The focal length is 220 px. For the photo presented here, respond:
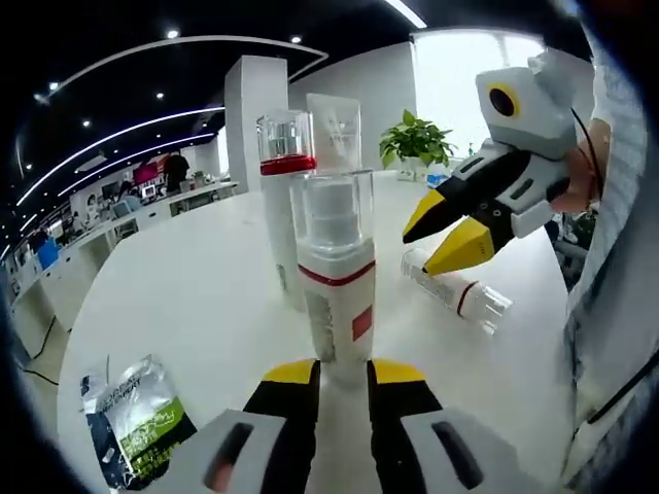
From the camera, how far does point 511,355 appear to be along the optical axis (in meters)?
0.119

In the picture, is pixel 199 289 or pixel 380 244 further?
pixel 380 244

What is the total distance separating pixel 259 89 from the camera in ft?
6.162

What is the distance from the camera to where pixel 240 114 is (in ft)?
6.215

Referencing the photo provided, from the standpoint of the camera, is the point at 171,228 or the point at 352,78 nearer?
the point at 171,228

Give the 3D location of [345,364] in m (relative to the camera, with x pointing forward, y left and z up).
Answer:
(0.110, -0.004, -0.058)

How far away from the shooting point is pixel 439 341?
0.148 metres

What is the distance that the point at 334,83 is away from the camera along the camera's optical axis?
7.752 feet

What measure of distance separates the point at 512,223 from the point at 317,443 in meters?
0.171

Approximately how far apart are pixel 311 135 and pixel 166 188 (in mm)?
3371

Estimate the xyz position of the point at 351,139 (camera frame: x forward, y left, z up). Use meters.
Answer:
(0.179, -0.012, 0.111)

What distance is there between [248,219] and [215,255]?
199mm

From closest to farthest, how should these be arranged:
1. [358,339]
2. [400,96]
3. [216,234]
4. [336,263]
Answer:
[336,263] → [358,339] → [216,234] → [400,96]

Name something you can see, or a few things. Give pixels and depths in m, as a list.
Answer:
- tabletop (206,298): 0.210 m

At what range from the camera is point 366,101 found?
2.214 metres

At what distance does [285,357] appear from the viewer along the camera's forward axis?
5.72 inches

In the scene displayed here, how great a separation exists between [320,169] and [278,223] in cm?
5.9

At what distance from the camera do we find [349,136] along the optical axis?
177 millimetres
